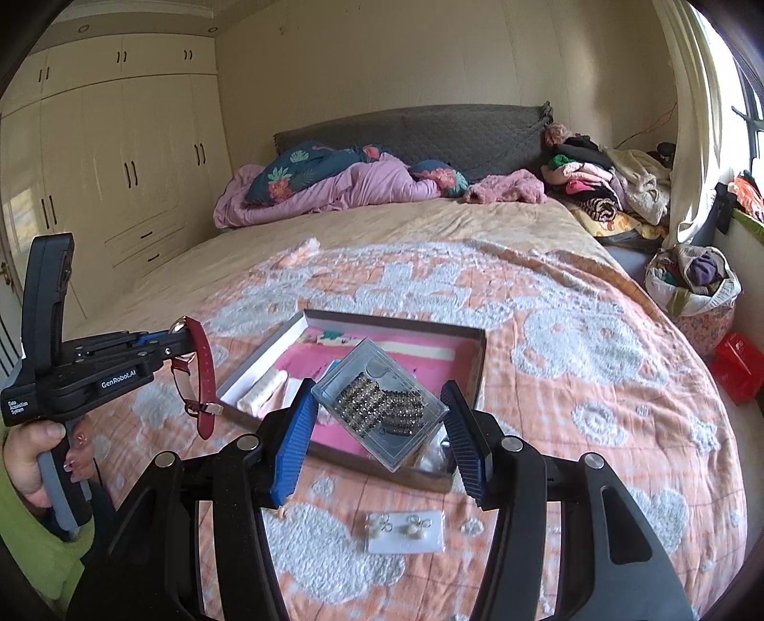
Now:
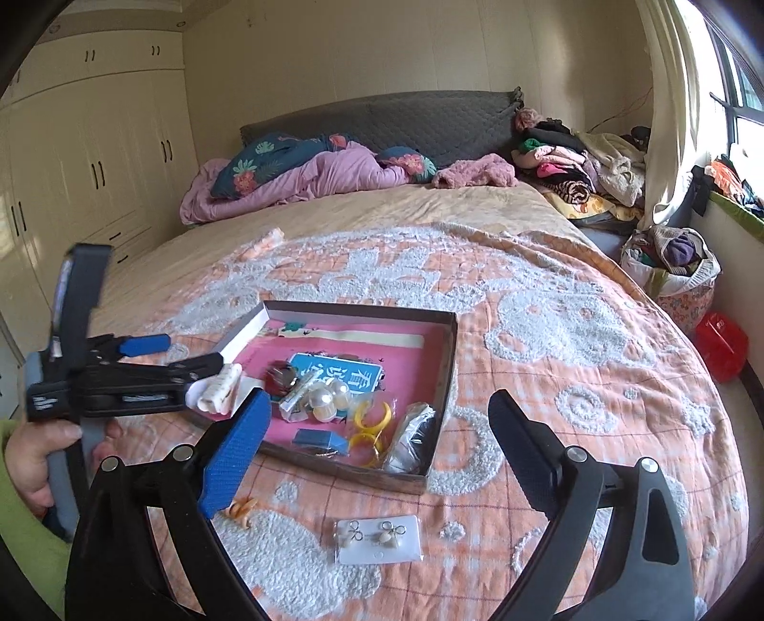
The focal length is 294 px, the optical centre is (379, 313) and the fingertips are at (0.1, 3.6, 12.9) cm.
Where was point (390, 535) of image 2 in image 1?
[417, 527]
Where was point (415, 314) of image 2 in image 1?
[446, 329]
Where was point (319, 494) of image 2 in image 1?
[354, 489]
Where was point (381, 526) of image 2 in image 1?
[409, 519]
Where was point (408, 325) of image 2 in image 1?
[440, 339]
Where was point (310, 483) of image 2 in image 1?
[345, 479]
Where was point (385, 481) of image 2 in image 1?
[415, 478]
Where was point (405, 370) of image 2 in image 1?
[437, 381]
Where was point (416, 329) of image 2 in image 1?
[447, 343]
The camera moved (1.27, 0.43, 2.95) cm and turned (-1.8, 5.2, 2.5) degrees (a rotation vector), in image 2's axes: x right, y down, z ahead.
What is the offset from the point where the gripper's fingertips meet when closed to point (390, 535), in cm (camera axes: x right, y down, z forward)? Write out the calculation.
Match in image 1: (417, 527)
Lens distortion: large, but it mostly cancels out here
With the camera's turn undone = (417, 527) rotated by (1.8, -5.2, -2.5) degrees = (398, 510)
Disparity in y = 510 − 535 = -25 px
Pixels from centre = 510 − 313 = 197 px
Depth = (focal length × move down − pixels from centre × move ahead) / disparity = (294 × 0.43 − 197 × 2.95) / (-25) = (126.42 − 581.15) / (-25) = -454.73 / (-25) = 18.2 cm
Right of the camera ≈ 0.8 cm
Down from the camera ≈ 17.4 cm
Offset = (right, down, depth) − fingertips = (0.8, 17.4, 18.2) − (0.1, 3.6, 12.9) = (0.7, 13.8, 5.3) cm
Between the fingers? no
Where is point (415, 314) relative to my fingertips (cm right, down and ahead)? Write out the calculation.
Match in image 1: (446, 329)
Lens distortion: small
With the camera's turn undone = (446, 329) rotated by (1.8, -5.2, -2.5) degrees = (419, 317)
Disparity in x = 419 − 415 = 4 px, too small to triangulate
Estimated depth ≈ 38.4 cm
Right of the camera = (x − centre x) × depth / focal length = (415 − 379) × 38.4 / 294 = 4.7 cm
Down from the camera = (y − centre y) × depth / focal length = (314 − 313) × 38.4 / 294 = 0.1 cm
Offset = (right, down, depth) − fingertips = (4.7, 0.1, 38.4) − (0.1, 3.6, 12.9) = (4.6, -3.5, 25.5) cm
Between the fingers? no
